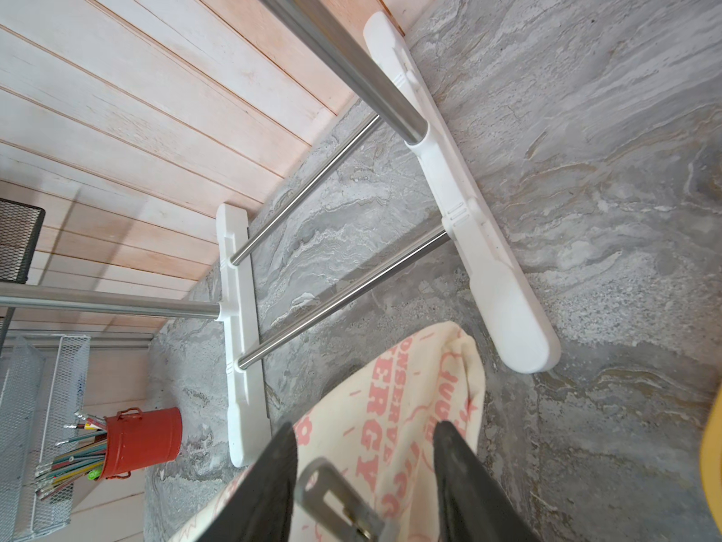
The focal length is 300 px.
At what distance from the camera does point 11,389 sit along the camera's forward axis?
0.583 m

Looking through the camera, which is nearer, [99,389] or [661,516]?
[661,516]

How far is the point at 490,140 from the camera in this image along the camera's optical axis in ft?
0.913

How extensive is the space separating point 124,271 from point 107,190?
0.210m

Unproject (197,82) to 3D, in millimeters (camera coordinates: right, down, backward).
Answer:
(-207, -223, -387)

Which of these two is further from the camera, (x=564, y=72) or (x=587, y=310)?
(x=564, y=72)

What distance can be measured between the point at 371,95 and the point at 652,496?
0.969 ft

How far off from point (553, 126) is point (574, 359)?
174 mm

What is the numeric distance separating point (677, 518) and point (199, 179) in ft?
2.029

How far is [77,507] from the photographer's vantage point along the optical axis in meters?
0.623

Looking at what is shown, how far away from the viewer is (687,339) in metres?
0.177

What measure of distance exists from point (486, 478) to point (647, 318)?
198mm

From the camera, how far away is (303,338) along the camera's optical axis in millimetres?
412

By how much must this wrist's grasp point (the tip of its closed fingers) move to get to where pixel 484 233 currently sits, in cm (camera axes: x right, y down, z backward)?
(9.3, -7.7, -13.6)

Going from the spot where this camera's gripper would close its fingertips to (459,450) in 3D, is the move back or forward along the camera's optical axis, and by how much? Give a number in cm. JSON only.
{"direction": "back", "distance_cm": 1.7}

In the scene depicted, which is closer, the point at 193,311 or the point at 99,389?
the point at 193,311

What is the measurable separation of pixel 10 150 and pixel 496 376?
62.0cm

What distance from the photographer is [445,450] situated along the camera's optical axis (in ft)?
0.270

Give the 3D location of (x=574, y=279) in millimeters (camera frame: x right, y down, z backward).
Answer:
(158, 6, -219)

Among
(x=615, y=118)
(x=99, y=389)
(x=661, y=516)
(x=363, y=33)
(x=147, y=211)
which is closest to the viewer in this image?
(x=661, y=516)

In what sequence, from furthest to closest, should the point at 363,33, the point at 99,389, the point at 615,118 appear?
1. the point at 99,389
2. the point at 363,33
3. the point at 615,118

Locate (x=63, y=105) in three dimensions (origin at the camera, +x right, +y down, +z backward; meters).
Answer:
(-0.358, -0.187, -0.372)

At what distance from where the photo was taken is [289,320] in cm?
43.9

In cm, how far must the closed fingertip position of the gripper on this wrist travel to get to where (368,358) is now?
24.1

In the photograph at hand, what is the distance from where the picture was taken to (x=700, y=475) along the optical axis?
0.546 feet

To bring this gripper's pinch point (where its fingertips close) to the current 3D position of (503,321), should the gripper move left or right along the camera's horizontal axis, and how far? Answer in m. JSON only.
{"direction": "right", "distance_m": 0.095}

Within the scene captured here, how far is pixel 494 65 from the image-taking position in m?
0.287
